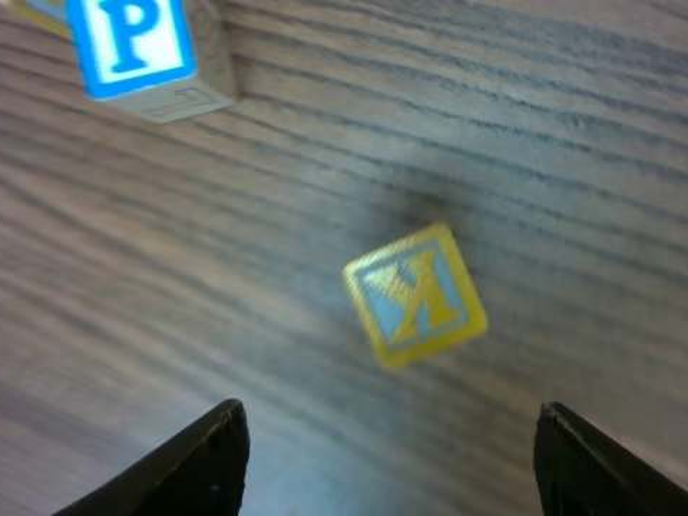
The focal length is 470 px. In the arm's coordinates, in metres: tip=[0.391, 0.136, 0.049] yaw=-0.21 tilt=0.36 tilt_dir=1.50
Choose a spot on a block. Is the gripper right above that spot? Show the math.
Block: at (407, 280)
Where the gripper would land: (397, 354)
Error right in the image ≈ 0.003 m
Error up in the image ≈ 0.024 m
Image right, in the arm's axes = (cos(yaw), sin(yaw)) = (cos(-0.21), sin(-0.21)) = (0.978, -0.208)
Image up, in the arm's axes = (-sin(yaw), cos(yaw)) = (0.208, 0.978)
Move = error right × image right + error up × image up = 0.003 × (0.978, -0.208) + 0.024 × (0.208, 0.978) = (0.008, 0.023) m
Goal = tip + move = (0.391, 0.136) + (0.008, 0.023) = (0.399, 0.159) m
Distance to move = √(0.008² + 0.023²) = 0.024 m
Lined up (within 0.02 m)? 0.024 ≥ 0.02, so no
